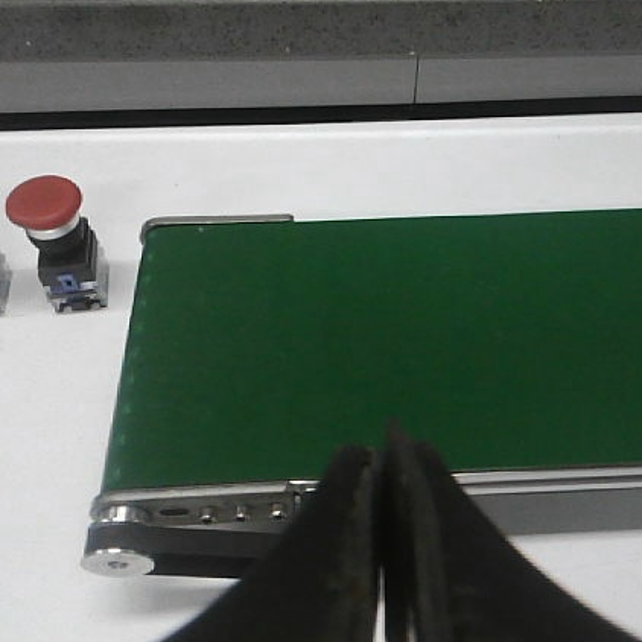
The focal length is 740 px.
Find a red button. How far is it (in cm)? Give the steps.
Location: (44, 203)
Edges: (6, 203), (79, 203)
Apparent span = 79 − 6 = 73 px
True span ≈ 3.7 cm
Distance from the camera = focal length × true span / apparent span = 740 × 3.7 / 73 = 37.5 cm
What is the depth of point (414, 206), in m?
0.51
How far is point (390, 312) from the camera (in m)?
0.36
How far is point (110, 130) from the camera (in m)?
0.55
